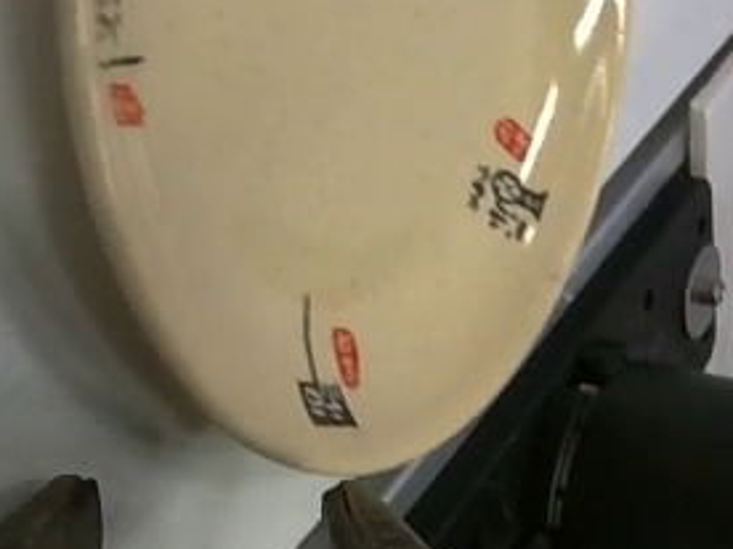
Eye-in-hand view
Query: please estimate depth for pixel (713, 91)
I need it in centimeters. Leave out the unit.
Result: 32.1
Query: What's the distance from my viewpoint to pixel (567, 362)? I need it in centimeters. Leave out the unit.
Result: 25.7
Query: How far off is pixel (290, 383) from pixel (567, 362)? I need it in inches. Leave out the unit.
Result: 4.3
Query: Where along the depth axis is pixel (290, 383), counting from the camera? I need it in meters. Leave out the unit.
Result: 0.165
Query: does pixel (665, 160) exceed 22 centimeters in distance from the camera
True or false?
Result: true
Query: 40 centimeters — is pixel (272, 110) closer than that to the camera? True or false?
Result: true
